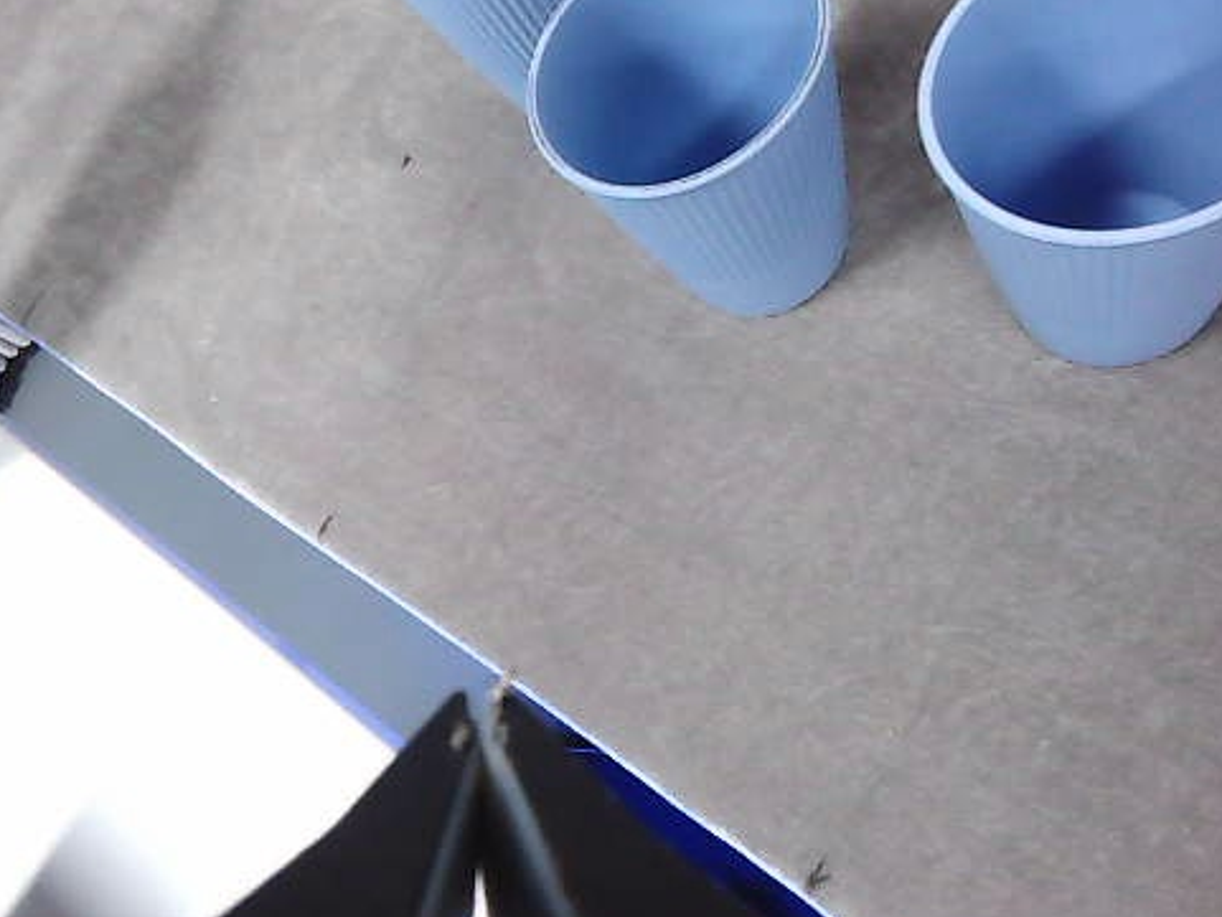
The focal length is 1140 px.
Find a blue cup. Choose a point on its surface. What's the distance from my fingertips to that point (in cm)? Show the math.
Where the fingertips would meet: at (481, 720), depth ≈ 13.4 cm
Blue cup: at (684, 102), depth ≈ 37.3 cm
Ahead = object depth - fingertip depth = 37.3 - 13.4 = 23.9 cm
Right of the fingertips ≈ 6.6 cm
Down from the fingertips ≈ -15.5 cm
Distance = sqrt(ahead^2 + right^2 + down^2) = sqrt(23.9^2 + 6.6^2 + (-15.5)^2) = 29.2 cm
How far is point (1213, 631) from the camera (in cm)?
30.7
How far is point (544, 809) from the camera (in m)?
0.100
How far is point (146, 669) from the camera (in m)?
0.477
